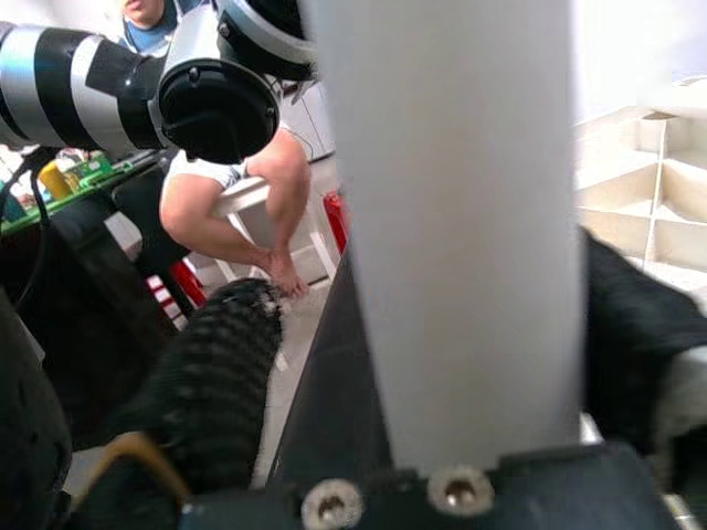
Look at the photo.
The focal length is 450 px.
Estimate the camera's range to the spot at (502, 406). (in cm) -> Roughly 6.9 cm from the viewpoint.
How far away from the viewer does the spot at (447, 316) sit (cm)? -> Somewhere near 6.6 cm.
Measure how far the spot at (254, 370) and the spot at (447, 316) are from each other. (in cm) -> About 3.9 cm, straight-line.
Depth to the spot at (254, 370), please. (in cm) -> I'd estimate 8.4 cm.
